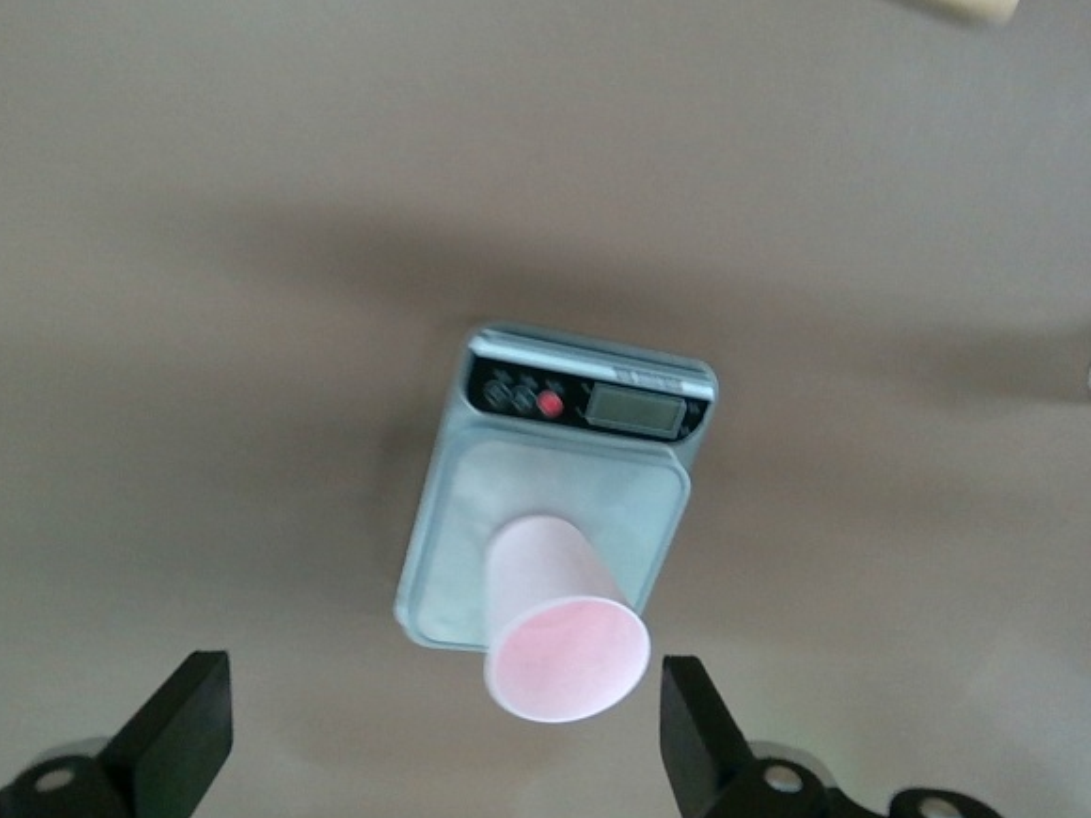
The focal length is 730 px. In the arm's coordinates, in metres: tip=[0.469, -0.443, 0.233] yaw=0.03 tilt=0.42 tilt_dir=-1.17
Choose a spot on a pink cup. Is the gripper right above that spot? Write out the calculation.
Pink cup: pixel (570, 649)
Going straight down, the gripper lands at: (398, 309)
Offset right in the image ≈ 0.063 m
Offset up in the image ≈ -0.126 m
Image right, in the arm's axes = (cos(yaw), sin(yaw)) = (cos(0.03), sin(0.03)) = (1.000, 0.030)
Image up, in the arm's axes = (-sin(yaw), cos(yaw)) = (-0.030, 1.000)
Move = offset right × image right + offset up × image up = 0.063 × (1.000, 0.030) + (-0.126) × (-0.030, 1.000) = (0.067, -0.124) m
Target = tip + move = (0.469, -0.443) + (0.067, -0.124) = (0.536, -0.567) m
Length of the move = √(0.067² + (-0.124)²) = 0.141 m
Lined up (within 0.02 m)? 0.141 ≥ 0.02, so no
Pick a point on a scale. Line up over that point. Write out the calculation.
Scale: pixel (578, 429)
Going straight down, the gripper lands at: (398, 309)
Offset right in the image ≈ 0.090 m
Offset up in the image ≈ -0.067 m
Image right, in the arm's axes = (cos(yaw), sin(yaw)) = (cos(0.03), sin(0.03)) = (1.000, 0.030)
Image up, in the arm's axes = (-sin(yaw), cos(yaw)) = (-0.030, 1.000)
Move = offset right × image right + offset up × image up = 0.090 × (1.000, 0.030) + (-0.067) × (-0.030, 1.000) = (0.092, -0.064) m
Target = tip + move = (0.469, -0.443) + (0.092, -0.064) = (0.561, -0.507) m
Length of the move = √(0.092² + (-0.064)²) = 0.112 m
Already lined up (within 0.02 m)? 0.112 ≥ 0.02, so no
